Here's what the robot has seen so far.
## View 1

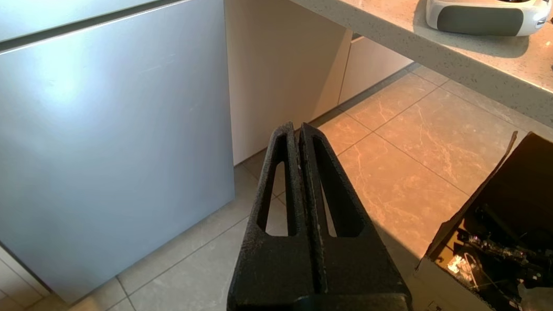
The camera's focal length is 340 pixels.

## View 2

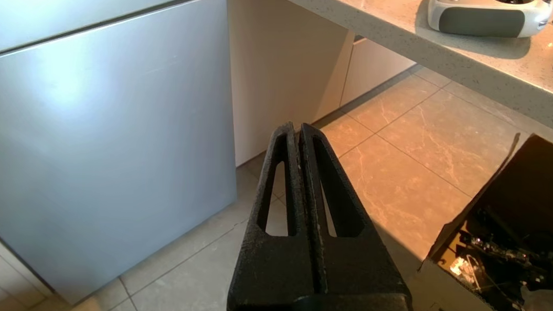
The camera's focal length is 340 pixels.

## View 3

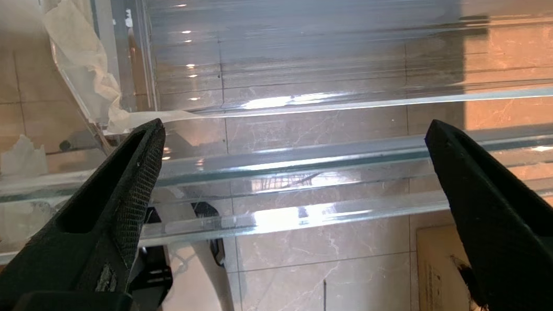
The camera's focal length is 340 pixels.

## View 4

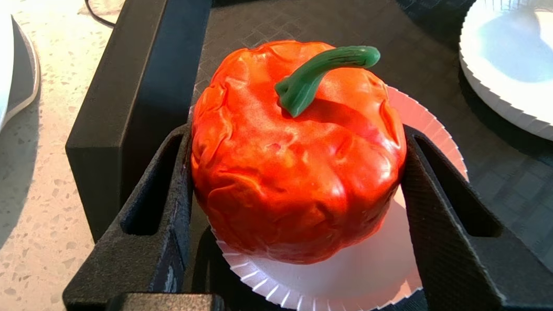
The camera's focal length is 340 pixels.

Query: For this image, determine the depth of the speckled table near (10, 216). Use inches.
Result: 6.3
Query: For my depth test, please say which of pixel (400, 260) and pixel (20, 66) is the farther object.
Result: pixel (20, 66)
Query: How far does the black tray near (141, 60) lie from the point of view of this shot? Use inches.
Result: 6.3
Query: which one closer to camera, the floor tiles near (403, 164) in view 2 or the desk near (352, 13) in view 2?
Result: desk
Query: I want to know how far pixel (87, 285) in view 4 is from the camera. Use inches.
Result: 2.5
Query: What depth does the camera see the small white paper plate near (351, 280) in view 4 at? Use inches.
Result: 5.1
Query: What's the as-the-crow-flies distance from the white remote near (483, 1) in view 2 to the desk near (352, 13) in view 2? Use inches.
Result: 7.3
